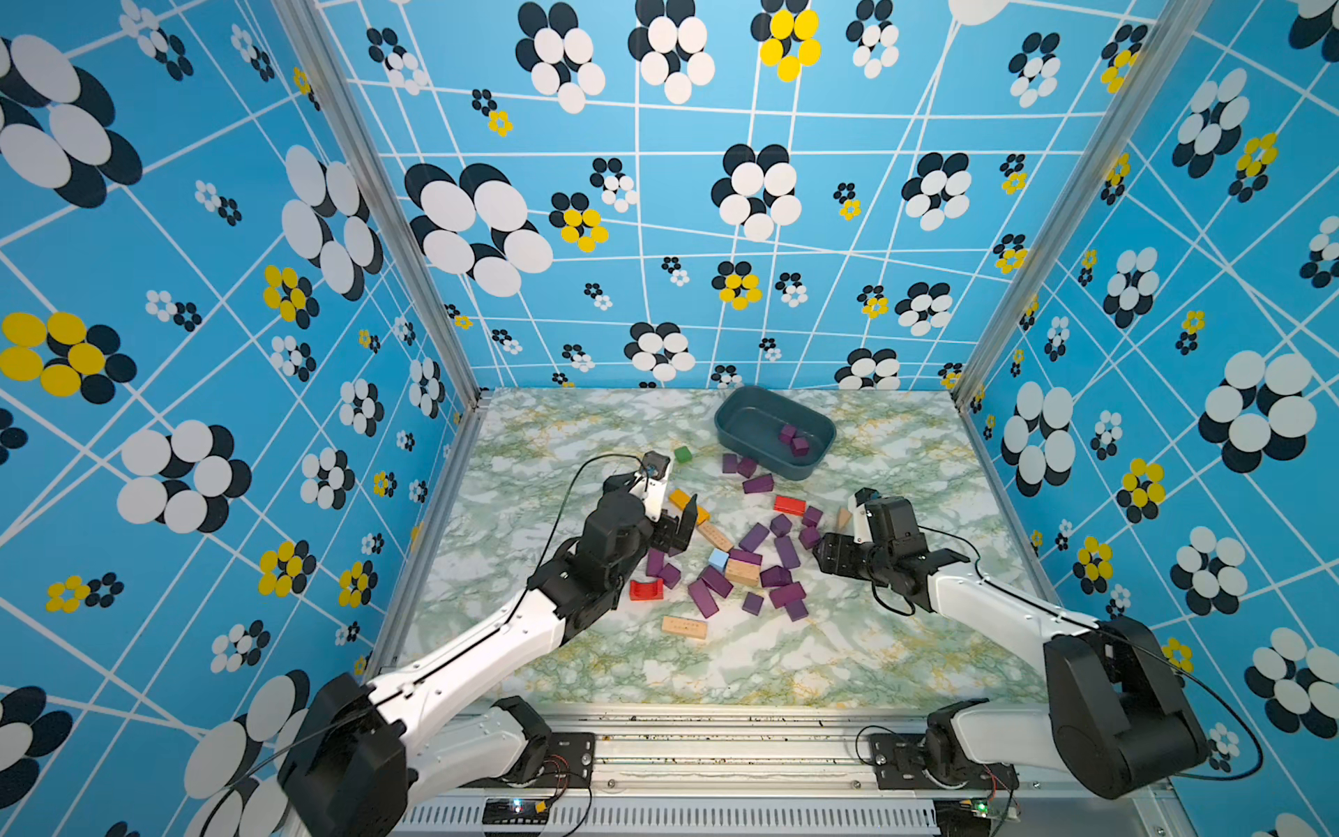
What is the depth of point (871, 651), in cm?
85.6
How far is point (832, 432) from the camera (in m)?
1.074
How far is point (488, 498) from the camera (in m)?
1.054
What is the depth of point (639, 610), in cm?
90.1
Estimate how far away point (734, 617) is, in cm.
89.8
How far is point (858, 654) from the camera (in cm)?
85.2
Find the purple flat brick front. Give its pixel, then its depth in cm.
(780, 596), 91.7 cm
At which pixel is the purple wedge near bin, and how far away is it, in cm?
(764, 483), 107.1 cm
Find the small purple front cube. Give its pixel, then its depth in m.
(752, 605), 0.899 m
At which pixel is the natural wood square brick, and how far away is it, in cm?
(737, 572), 91.8 cm
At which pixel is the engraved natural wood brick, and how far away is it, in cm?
(715, 536), 97.6 cm
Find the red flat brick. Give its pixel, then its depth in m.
(795, 506), 1.014 m
